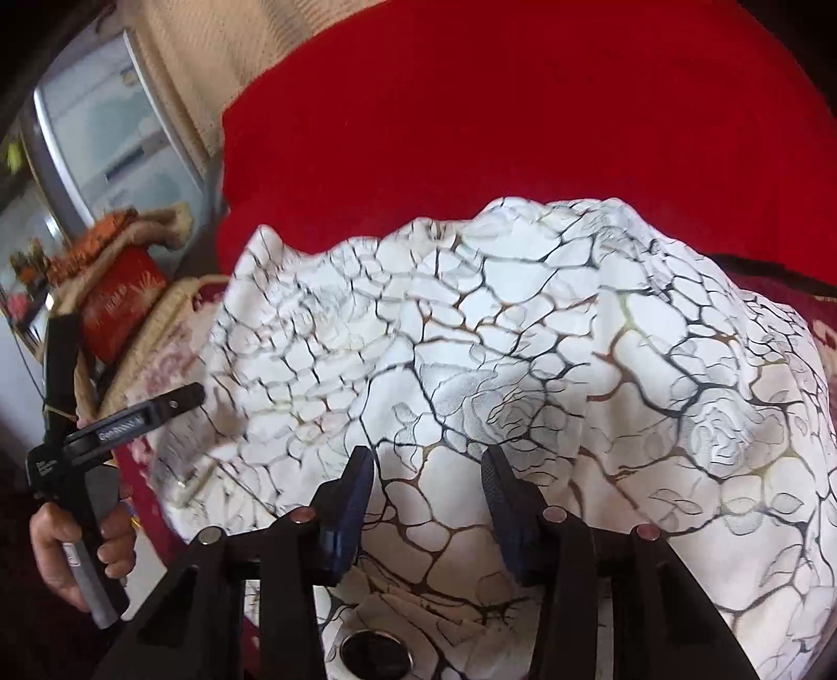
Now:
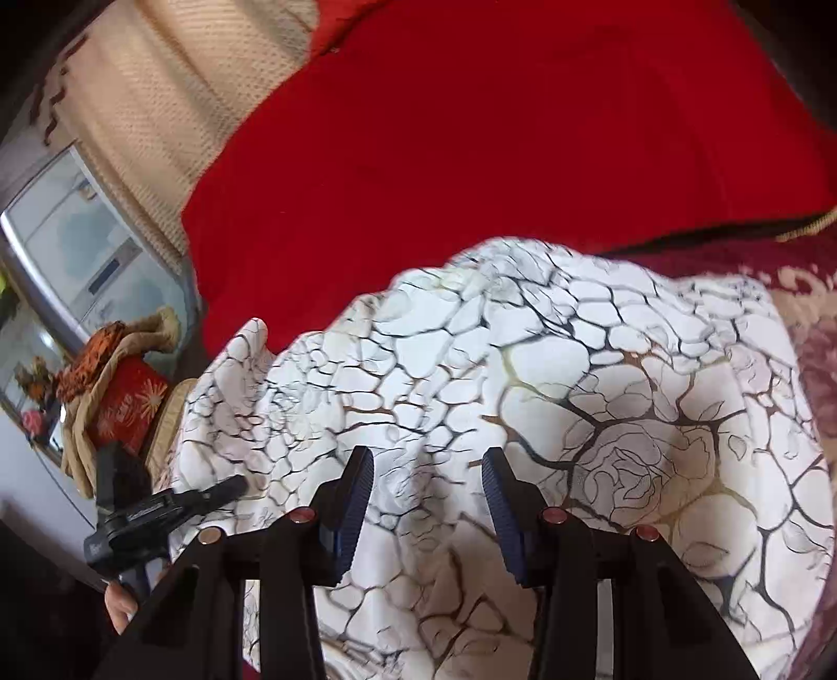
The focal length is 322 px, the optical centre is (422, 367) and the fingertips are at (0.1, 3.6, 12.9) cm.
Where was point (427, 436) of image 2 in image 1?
[531, 361]
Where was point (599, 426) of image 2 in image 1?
[701, 385]
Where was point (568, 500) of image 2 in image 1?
[676, 448]
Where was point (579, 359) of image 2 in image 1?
[679, 324]
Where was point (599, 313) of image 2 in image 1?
[693, 291]
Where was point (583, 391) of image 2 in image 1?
[683, 352]
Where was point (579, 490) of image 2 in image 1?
[686, 440]
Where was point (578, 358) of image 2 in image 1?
[678, 323]
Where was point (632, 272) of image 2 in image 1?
[714, 269]
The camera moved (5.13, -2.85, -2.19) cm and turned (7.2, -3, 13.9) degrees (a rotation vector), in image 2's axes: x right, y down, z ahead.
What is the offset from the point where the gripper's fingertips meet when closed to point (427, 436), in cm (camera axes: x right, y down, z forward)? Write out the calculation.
In image 1: (531, 361)
Lens distortion: small
With the camera's turn undone = (531, 361) rotated by (-7.2, 3, -13.9) degrees = (550, 373)
Disparity in x = 550 − 427 = 123 px
Pixels from centre = 550 − 422 = 128 px
Depth = (focal length × move right − pixels from centre × move ahead) / disparity = (322 × 5.13 − 128 × (-2.19)) / 123 = (1651.86 − (-280.32)) / 123 = 1932.18 / 123 = 15.7 cm
Right of the camera = (x − centre x) × depth / focal length = (427 − 422) × 15.7 / 322 = 0.2 cm
Down from the camera = (y − centre y) × depth / focal length = (436 − 367) × 15.7 / 322 = 3.4 cm
From the fingertips = (right, down, depth) − fingertips = (0.2, 3.4, 15.7) − (0.1, 3.6, 12.9) = (0.1, -0.2, 2.8) cm
Between the fingers? no
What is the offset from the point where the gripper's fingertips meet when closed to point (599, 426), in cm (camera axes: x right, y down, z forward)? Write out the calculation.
In image 1: (701, 385)
Lens distortion: too large to triangulate
Depth ≈ 12.5 cm
Right of the camera ≈ 7.8 cm
Down from the camera ≈ 2.6 cm
From the fingertips = (right, down, depth) − fingertips = (7.8, 2.6, 12.5) − (0.1, 3.6, 12.9) = (7.7, -1.0, -0.4) cm
Between the fingers? no
